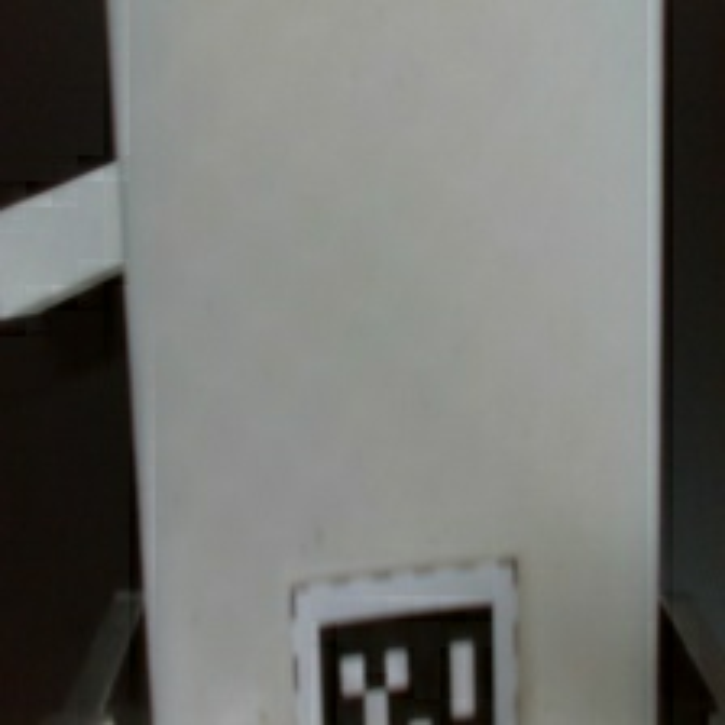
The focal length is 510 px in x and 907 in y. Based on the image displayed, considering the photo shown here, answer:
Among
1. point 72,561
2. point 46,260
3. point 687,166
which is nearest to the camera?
point 46,260

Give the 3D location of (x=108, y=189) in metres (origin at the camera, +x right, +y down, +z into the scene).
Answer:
(-0.093, -0.034, 0.184)

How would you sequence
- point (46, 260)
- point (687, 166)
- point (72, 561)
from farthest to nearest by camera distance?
point (687, 166) > point (72, 561) > point (46, 260)

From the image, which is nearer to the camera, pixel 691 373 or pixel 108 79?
pixel 108 79

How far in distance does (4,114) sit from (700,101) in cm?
31.9

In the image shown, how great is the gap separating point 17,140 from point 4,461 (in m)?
0.07

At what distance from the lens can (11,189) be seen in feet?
0.68

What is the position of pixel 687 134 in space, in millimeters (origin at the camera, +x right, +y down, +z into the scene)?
(161, -63, 259)

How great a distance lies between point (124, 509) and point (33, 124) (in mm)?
96

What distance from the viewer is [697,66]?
10.14 inches

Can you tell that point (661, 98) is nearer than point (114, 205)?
No

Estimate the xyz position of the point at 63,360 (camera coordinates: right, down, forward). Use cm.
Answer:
(-12.6, 0.1, 21.3)

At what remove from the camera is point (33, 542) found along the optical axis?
215mm

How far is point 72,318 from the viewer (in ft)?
0.70

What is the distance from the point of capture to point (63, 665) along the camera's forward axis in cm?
22.0

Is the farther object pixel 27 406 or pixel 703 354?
pixel 703 354

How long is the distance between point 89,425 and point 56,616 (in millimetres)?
48

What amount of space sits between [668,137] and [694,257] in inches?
1.48

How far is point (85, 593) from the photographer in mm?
220

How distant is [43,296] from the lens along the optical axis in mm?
183

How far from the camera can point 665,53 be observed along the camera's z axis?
0.26 m

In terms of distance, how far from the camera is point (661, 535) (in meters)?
0.27

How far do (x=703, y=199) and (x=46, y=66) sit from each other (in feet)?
1.01
